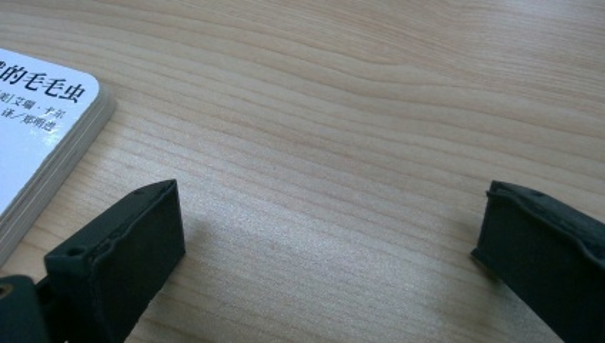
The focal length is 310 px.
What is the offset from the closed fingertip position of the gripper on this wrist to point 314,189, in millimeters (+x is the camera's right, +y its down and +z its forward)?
(-4, -2, -6)

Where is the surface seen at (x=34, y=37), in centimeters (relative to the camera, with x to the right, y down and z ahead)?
(-12.1, -6.1, 14.0)

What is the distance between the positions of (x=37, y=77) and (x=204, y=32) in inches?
2.61

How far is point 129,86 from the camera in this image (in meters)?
0.127

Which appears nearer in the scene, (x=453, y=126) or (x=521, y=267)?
(x=521, y=267)

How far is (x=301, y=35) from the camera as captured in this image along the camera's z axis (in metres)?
0.139

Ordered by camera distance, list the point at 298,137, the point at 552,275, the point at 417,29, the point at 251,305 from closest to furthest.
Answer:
the point at 552,275 → the point at 251,305 → the point at 298,137 → the point at 417,29

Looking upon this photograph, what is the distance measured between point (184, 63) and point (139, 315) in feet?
0.334

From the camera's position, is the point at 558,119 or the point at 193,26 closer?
the point at 558,119

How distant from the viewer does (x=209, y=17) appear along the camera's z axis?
0.475 feet

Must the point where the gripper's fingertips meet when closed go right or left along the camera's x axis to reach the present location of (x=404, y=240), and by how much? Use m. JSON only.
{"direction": "right", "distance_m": 0.024}

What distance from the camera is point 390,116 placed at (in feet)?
0.392

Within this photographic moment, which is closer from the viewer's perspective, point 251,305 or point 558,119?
point 251,305

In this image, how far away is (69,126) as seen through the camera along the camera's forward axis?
0.104m

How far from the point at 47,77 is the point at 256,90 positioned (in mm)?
76

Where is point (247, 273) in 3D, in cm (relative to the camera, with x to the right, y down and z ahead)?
(-1.6, 3.1, 9.4)

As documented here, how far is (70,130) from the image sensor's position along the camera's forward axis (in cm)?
10.4

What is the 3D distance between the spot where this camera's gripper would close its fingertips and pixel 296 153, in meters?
0.019

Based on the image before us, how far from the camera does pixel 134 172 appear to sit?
10.9 centimetres

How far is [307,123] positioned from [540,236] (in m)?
0.078

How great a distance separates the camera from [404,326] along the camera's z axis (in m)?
0.087

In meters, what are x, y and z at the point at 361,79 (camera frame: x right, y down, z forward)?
(0.025, -0.038, 0.128)

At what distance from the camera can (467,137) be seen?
0.115m

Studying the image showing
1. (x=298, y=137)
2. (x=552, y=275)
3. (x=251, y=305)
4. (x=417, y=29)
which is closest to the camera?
(x=552, y=275)

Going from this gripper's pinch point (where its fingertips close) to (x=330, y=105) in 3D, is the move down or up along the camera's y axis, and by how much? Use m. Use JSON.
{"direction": "up", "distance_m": 0.035}

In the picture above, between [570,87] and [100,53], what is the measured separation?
0.651ft
